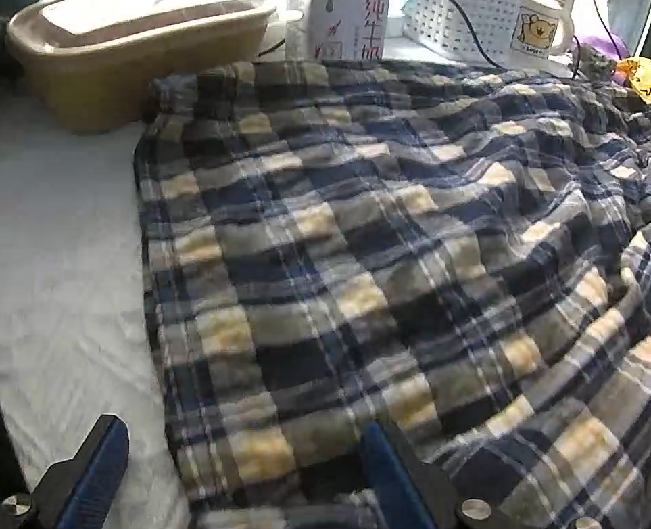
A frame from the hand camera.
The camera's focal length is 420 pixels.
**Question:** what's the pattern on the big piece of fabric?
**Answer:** plaid

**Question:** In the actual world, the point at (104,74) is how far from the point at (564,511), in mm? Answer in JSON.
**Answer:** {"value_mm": 270}

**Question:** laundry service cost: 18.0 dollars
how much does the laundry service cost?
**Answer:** 18.0 dollars

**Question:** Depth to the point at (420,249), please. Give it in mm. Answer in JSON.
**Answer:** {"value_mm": 167}

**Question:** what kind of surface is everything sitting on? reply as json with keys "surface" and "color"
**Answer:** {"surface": "flat surface with a slightly wrinkled covering", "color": "white"}

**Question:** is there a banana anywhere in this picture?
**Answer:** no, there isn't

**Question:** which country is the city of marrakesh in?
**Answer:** marrakesh is in morocco.

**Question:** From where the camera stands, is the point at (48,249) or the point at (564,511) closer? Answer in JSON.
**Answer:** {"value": "point at (564,511)"}

